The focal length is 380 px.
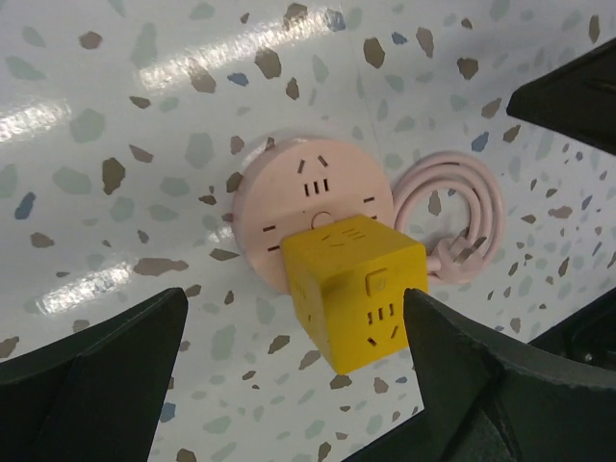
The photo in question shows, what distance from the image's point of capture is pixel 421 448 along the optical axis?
1.177ft

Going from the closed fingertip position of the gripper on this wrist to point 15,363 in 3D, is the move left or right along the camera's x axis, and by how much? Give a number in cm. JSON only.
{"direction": "left", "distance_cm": 5.5}

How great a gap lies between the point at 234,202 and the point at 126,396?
0.487ft

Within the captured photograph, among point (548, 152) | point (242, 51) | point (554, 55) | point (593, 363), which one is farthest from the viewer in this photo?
point (593, 363)

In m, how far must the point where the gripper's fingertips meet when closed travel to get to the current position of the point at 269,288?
0.116

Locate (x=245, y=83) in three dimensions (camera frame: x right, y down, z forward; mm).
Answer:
(-40, -89, 220)

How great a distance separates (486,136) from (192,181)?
0.732 feet

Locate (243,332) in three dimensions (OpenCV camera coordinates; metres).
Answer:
(-0.049, 0.069, 0.263)

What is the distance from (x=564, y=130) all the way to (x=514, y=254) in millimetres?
187

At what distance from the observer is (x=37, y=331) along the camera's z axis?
0.216 metres

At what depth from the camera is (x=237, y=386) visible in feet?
0.895

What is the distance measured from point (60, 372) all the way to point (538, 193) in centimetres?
36.1

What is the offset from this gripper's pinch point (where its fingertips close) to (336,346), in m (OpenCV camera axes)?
(0.019, 0.030, 0.035)

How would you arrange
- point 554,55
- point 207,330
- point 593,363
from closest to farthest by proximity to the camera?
point 207,330
point 554,55
point 593,363

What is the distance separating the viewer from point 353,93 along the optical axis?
0.245 metres

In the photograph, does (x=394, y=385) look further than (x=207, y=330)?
Yes

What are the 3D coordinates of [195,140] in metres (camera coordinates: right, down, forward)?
(-0.069, -0.055, 0.219)

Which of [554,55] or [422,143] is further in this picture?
[554,55]

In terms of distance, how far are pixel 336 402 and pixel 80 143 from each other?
26.2cm

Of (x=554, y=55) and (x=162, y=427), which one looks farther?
(x=554, y=55)

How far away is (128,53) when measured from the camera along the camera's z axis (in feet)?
0.642

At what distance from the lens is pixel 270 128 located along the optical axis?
23.2 centimetres

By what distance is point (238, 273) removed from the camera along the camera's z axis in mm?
250

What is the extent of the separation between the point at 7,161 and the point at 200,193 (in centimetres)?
9.7

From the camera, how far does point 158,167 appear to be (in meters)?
0.216

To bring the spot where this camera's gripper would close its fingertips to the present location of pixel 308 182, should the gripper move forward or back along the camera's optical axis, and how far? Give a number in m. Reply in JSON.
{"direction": "forward", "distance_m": 0.071}

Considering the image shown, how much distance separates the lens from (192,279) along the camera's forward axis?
24.0cm
